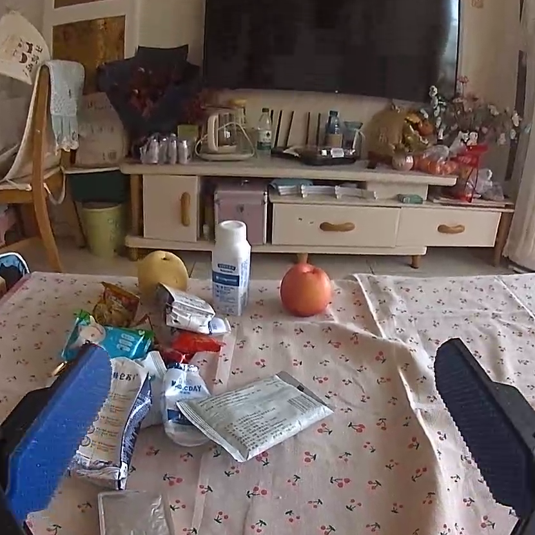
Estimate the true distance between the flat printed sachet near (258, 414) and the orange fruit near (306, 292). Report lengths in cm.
About 24.3 centimeters.
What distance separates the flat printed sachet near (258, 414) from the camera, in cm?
The flat printed sachet near (258, 414) sits about 36.1 centimeters away.
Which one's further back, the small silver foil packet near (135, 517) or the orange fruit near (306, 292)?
I'd go with the orange fruit.
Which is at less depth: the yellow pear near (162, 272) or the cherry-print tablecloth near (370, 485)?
The cherry-print tablecloth.
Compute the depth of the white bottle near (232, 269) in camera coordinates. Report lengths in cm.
The depth is 56.2 centimeters.
